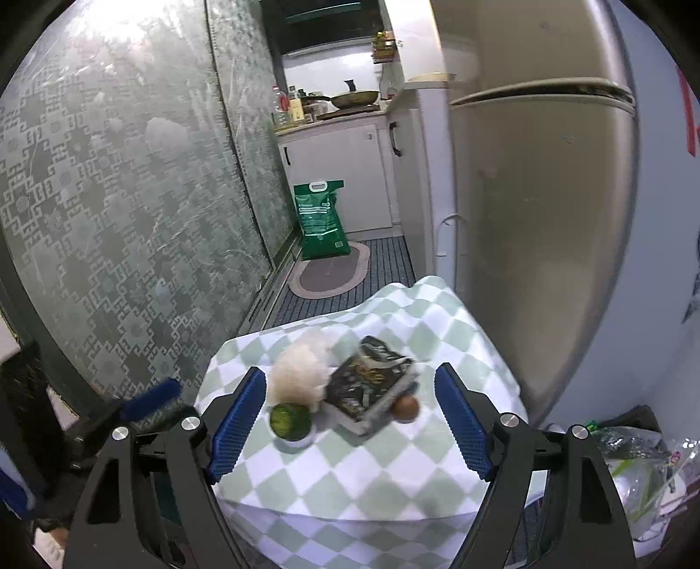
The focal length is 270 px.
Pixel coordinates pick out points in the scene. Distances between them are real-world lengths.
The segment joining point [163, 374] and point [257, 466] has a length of 0.487 metres.
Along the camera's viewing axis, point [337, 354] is 0.252 metres out.
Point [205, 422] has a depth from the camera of 0.071 metres.
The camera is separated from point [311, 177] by 1.364 metres.
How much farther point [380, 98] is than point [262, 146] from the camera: 0.255 metres.
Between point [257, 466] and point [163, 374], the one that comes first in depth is point [257, 466].
